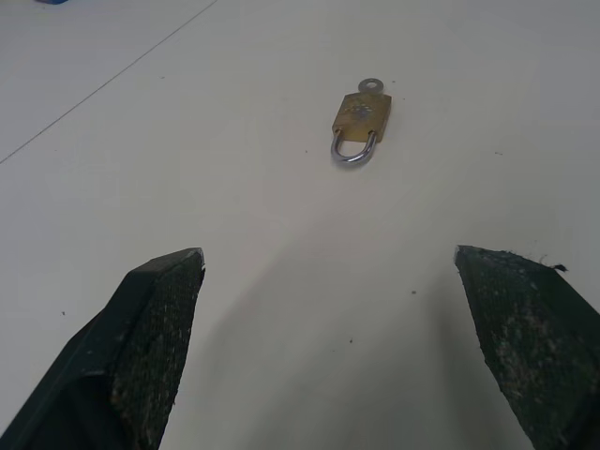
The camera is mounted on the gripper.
the key @ 372,84 distance from point 422,308	12 centimeters
direct distance point 393,75–point 187,319	16 centimeters
depth offset point 187,319 relative to point 545,423	2 centimeters
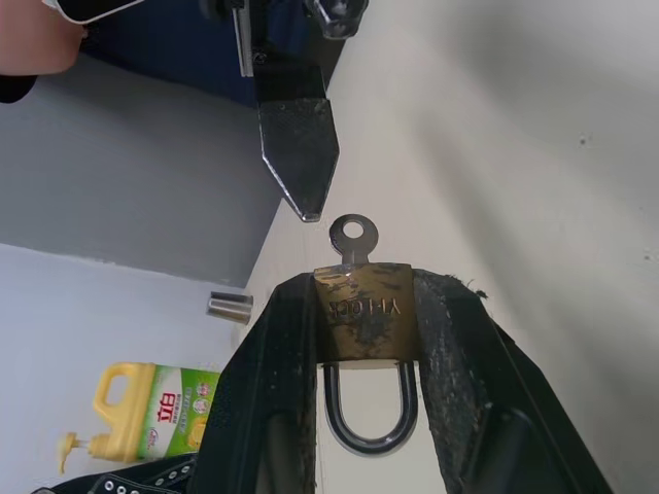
point 262,103 distance from the brass padlock @ 362,315	9 centimeters
direct distance point 327,292–point 461,300	3 centimeters
depth offset point 67,444 relative to point 461,300	44 centimeters
